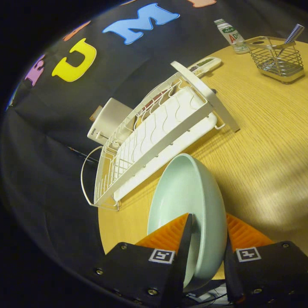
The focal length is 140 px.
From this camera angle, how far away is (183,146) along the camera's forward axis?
0.25 metres

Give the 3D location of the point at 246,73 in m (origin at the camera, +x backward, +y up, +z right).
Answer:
(-0.251, 0.258, 0.214)

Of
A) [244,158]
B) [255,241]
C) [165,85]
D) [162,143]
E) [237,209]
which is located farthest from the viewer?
[165,85]

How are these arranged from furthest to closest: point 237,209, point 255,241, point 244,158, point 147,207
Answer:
1. point 147,207
2. point 244,158
3. point 237,209
4. point 255,241

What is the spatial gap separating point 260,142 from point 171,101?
337mm

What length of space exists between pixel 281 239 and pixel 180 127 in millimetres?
195

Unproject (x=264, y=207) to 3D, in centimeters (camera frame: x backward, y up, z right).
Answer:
(-10.3, -6.7, 11.1)

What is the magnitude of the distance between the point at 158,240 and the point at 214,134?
206 mm

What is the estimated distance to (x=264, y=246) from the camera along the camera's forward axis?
45 millimetres

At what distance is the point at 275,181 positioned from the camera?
0.11 metres

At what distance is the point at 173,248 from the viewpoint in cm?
7.4

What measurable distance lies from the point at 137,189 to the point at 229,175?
244 millimetres

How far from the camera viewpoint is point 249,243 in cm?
5.8

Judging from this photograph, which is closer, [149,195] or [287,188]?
[287,188]

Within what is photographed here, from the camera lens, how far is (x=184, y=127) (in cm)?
17.8

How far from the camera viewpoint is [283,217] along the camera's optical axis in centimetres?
7.9

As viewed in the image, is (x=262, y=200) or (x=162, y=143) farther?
(x=162, y=143)

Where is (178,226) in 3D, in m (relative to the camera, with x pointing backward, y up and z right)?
(-0.105, -0.070, 0.016)

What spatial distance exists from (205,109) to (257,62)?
0.22 m

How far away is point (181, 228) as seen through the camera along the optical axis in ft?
0.33

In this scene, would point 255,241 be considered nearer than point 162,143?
Yes

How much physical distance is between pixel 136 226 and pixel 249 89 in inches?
16.69

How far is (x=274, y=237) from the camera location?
0.247ft
